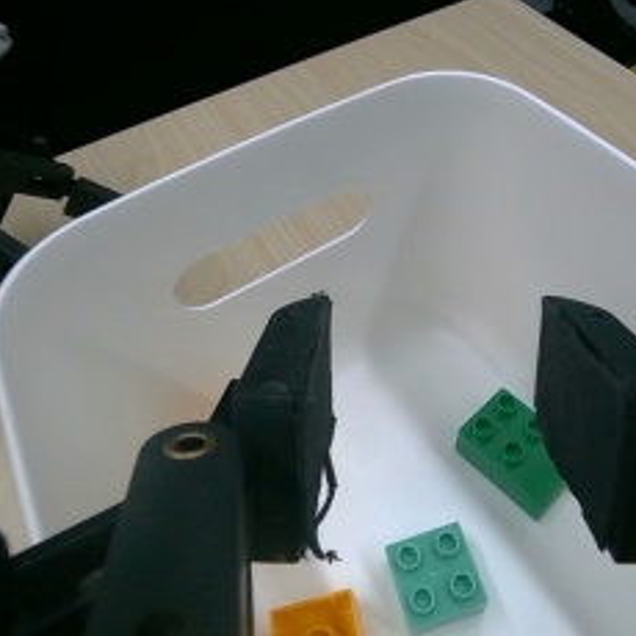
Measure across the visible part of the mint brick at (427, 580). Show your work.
Physical size ≈ 3.0 cm
Edges: (399, 590), (473, 566)
Apparent size = √((473 - 399)² + (590 - 566)²) = 78 px
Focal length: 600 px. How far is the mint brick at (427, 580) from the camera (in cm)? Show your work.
Distance = focal length · physical size / apparent size = 600 · 3.0 / 78 = 23.1 cm
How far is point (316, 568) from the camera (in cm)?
25.2
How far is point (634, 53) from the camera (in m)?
1.50
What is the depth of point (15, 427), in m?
0.14
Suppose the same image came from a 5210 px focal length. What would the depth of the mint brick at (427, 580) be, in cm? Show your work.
Distance = focal length · physical size / apparent size = 5210 · 3.0 / 78 = 200.4 cm
